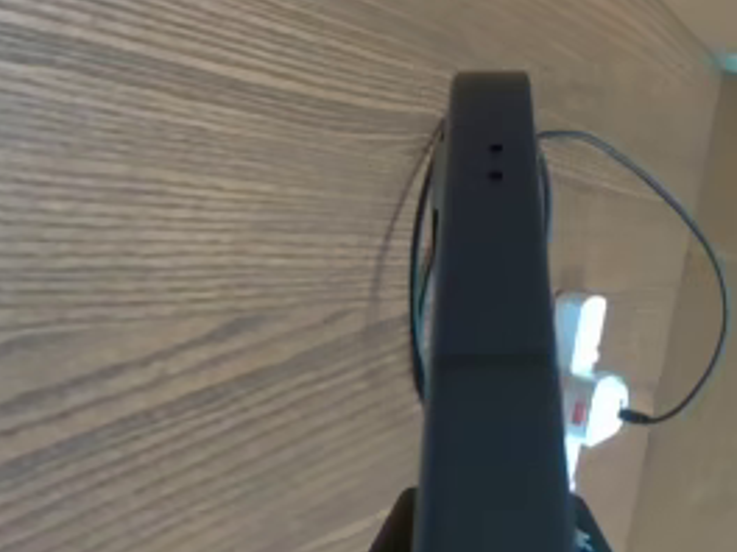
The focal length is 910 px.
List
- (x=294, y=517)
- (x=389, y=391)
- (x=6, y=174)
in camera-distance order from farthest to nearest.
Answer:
(x=389, y=391), (x=294, y=517), (x=6, y=174)

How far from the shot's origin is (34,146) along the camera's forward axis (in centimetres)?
28.5

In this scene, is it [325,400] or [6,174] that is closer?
[6,174]

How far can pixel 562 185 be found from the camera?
645mm

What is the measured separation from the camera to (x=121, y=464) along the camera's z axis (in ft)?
1.139

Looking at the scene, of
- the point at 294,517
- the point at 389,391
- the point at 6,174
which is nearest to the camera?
the point at 6,174

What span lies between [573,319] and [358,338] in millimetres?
265

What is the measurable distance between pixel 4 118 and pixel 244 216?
112 mm

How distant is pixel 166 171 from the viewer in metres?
0.332

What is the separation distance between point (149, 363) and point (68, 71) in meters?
0.111

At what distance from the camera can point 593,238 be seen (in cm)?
73.0

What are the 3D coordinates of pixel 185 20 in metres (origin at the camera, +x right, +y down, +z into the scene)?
(-0.062, -0.089, 0.322)

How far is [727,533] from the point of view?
1002 mm

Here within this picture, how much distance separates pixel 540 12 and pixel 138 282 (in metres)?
0.332

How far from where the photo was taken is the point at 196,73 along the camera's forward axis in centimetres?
33.2

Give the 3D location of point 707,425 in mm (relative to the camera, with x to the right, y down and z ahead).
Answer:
(390, 172, 1010)

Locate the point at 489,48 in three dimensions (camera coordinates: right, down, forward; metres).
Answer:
(0.070, -0.130, 0.509)

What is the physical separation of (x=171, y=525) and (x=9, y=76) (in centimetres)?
18.9

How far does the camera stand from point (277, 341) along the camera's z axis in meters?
0.407

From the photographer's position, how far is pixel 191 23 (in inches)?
12.73

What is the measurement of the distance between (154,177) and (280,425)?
144 mm

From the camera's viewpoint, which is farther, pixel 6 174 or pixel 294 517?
pixel 294 517

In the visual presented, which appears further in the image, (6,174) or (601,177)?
(601,177)
